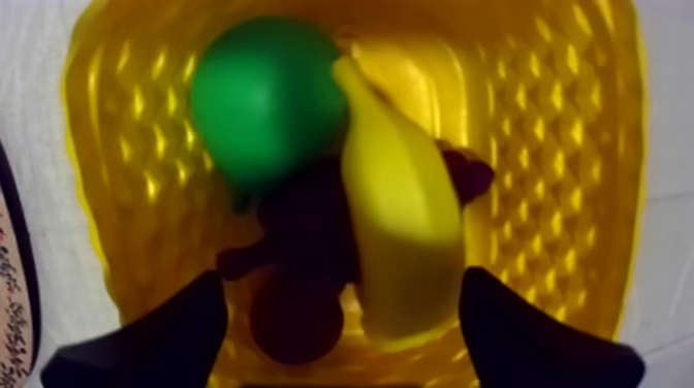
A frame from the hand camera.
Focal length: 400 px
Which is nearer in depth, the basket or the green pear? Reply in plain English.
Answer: Of the two, the basket and the green pear, the one nearest the camera is the green pear.
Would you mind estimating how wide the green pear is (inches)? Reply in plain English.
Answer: Width-wise, the green pear comes in at 2.3 inches.
